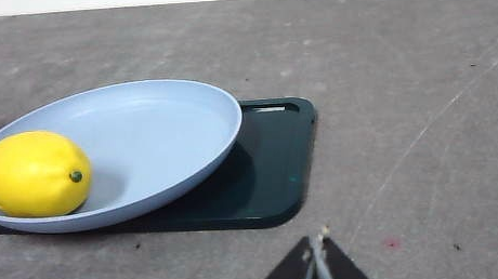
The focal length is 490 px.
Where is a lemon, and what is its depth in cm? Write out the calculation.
Position in the image: (33, 174)
Endpoints: (33, 131), (33, 217)
Size in pixels = 217 − 131 = 86 px
True size ≈ 5.6 cm
Distance from the camera = focal length × true size ÷ size in pixels = 490 × 5.6 ÷ 86 = 31.9 cm
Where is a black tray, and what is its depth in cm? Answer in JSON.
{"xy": [269, 167], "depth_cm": 36.2}
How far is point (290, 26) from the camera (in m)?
0.625
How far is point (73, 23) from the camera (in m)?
0.714
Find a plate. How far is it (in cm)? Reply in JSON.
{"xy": [165, 134], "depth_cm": 40.4}
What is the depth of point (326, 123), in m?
0.417
